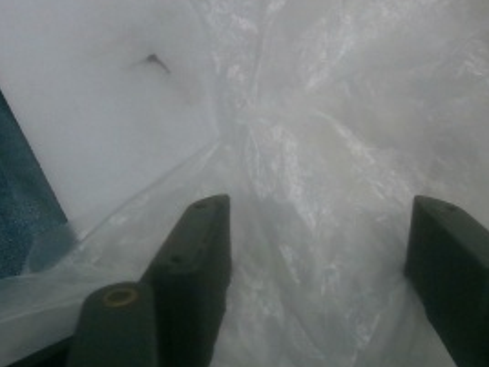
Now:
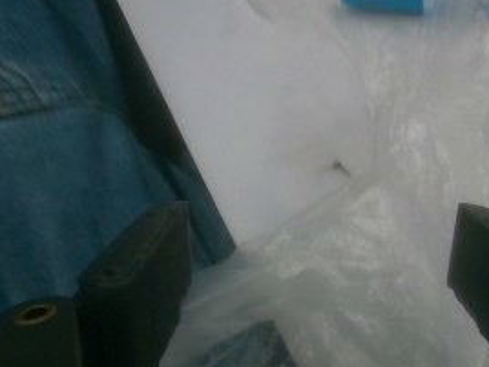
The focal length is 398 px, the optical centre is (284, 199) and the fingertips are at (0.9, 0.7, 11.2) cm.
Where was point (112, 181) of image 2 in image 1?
out of view
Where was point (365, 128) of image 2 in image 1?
[186, 15]
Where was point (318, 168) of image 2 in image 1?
[130, 62]
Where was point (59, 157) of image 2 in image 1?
out of view
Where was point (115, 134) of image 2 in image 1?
out of view
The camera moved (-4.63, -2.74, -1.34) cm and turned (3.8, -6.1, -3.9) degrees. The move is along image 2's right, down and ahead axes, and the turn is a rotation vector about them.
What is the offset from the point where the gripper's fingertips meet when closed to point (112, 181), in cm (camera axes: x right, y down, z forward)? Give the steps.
Same point in image 1: out of view, so can't triangulate
Depth: about 20.1 cm
Right of the camera = (x - centre x) * depth / focal length = (112 - 284) * 20.1 / 398 = -8.7 cm
Down from the camera = (y - centre y) * depth / focal length = (181 - 199) * 20.1 / 398 = -0.9 cm
Offset = (right, down, depth) - fingertips = (-8.7, -0.9, 20.1) - (0.9, 0.7, 11.2) = (-9.6, -1.6, 8.9) cm
Between the fingers? no
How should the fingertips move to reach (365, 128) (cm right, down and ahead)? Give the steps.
Same point in image 1: (186, 15)
Lens distortion: small
Without the rotation = (186, 15) rotated by (-3.8, 6.1, 3.9) degrees = (243, 45)
Shift in x = 243 - 365 = -122 px
Pixels from centre = 243 - 284 = -41 px
Depth = (focal length * move right - pixels from centre * move ahead) / shift = (398 * (-4.63) - (-41) * (-1.34)) / (-122) = (-1842.74 - 54.94) / (-122) = -1897.68 / (-122) = 15.6 cm
Right of the camera = (x - centre x) * depth / focal length = (365 - 284) * 15.6 / 398 = 3.2 cm
Down from the camera = (y - centre y) * depth / focal length = (128 - 199) * 15.6 / 398 = -2.8 cm
Offset = (right, down, depth) - fingertips = (3.2, -2.8, 15.6) - (0.9, 0.7, 11.2) = (2.3, -3.5, 4.4) cm
Between the fingers? no
